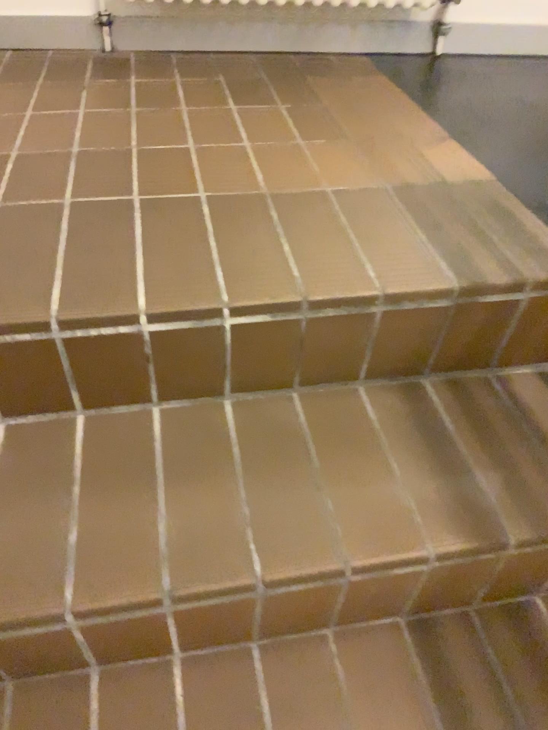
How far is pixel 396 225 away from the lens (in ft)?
3.06

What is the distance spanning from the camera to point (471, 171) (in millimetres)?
1094

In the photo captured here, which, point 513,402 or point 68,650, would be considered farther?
point 513,402

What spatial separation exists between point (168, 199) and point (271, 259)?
236 mm

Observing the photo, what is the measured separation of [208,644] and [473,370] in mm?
558

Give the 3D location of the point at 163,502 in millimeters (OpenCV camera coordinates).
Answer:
(-139, 182, 768)

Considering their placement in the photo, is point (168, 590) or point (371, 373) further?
point (371, 373)

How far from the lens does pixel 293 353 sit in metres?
0.86

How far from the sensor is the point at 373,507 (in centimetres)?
77

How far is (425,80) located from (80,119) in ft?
2.73

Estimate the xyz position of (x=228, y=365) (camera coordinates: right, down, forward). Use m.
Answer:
(-0.06, 0.01, 0.86)

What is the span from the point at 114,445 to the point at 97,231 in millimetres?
312

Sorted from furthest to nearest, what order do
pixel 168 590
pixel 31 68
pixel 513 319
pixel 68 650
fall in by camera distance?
pixel 31 68
pixel 513 319
pixel 68 650
pixel 168 590

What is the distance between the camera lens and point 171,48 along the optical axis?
1613 millimetres

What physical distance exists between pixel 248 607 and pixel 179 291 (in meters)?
0.40

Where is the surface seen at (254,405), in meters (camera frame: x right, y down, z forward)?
(-0.03, 0.07, 0.90)

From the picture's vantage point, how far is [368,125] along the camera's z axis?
1240 mm

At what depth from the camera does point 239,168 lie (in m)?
1.08

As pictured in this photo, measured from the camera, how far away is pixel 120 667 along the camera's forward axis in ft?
2.60

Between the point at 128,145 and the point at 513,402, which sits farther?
the point at 128,145

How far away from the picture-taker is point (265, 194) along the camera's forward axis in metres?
1.00

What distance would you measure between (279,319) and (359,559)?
1.02 feet

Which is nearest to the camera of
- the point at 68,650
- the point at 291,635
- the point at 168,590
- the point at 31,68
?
the point at 168,590
